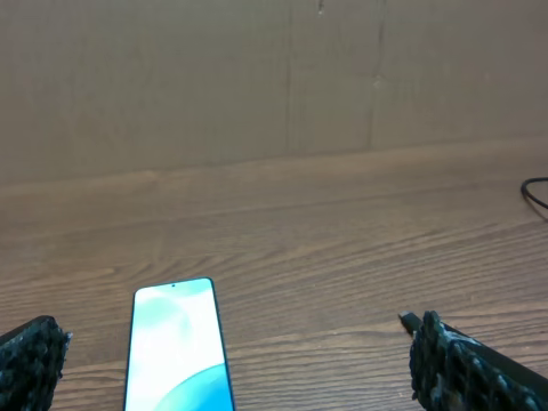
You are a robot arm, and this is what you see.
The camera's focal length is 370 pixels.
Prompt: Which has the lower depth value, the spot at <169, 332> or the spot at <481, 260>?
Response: the spot at <169, 332>

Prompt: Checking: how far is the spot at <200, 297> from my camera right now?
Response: around 33.5 cm

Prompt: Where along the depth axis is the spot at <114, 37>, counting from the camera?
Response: around 50.5 cm

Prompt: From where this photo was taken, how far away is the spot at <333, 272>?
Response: around 38.1 cm

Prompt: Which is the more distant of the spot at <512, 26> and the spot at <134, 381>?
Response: the spot at <512, 26>

